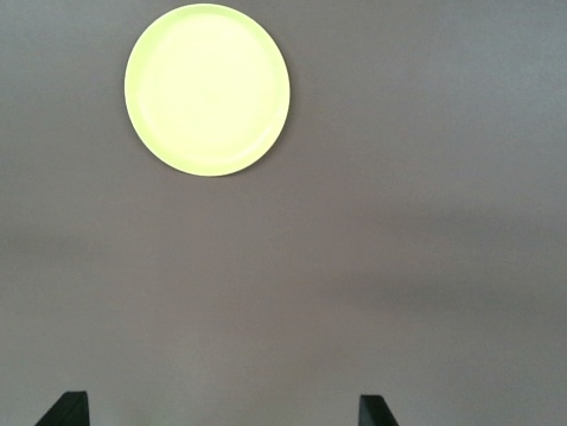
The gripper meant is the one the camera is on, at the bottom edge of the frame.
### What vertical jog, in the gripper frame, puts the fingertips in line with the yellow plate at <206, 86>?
Move the gripper 0.191 metres up.

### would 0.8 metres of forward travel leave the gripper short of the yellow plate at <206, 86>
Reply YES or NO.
NO

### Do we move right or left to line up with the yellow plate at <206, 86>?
It's left for the yellow plate at <206, 86>.

